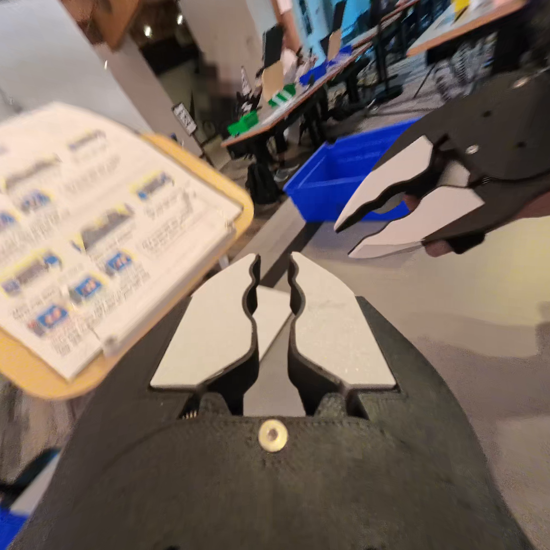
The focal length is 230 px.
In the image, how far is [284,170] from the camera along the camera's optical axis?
9.947 ft

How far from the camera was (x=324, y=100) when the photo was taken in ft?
9.79

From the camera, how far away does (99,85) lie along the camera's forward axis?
11.211 ft

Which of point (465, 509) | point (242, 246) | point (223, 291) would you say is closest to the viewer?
point (465, 509)

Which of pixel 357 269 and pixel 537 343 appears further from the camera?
pixel 357 269

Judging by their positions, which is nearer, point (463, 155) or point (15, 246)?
point (463, 155)

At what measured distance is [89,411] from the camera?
5.6cm

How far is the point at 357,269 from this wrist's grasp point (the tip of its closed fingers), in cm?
28.9

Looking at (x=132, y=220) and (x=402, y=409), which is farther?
(x=132, y=220)

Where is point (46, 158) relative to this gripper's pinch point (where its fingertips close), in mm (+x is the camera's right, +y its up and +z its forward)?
(-318, 152, 179)

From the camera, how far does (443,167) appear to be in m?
0.18

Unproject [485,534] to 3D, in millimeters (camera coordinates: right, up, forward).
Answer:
(34, -42, 38)

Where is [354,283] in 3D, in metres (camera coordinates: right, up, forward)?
(0.130, -0.014, 0.378)

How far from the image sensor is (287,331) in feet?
1.22

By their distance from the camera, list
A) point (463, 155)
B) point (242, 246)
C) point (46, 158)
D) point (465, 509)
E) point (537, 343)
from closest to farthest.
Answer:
1. point (465, 509)
2. point (463, 155)
3. point (537, 343)
4. point (46, 158)
5. point (242, 246)

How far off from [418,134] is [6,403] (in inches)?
133.42

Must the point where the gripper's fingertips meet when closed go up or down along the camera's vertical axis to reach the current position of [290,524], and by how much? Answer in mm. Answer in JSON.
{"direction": "down", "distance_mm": 52}

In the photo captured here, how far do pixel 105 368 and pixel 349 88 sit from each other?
4.45m

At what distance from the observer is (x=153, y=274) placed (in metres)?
0.28

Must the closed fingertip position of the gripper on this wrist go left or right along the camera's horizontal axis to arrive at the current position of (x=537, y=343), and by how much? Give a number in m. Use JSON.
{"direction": "right", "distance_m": 0.258}

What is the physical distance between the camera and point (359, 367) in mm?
67

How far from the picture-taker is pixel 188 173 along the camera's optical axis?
1.156ft

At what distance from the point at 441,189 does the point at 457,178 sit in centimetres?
2.5

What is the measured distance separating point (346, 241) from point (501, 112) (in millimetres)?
316

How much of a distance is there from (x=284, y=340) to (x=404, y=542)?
330 mm

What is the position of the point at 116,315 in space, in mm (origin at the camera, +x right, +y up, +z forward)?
(-176, -45, 256)

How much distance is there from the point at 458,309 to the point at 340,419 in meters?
0.31
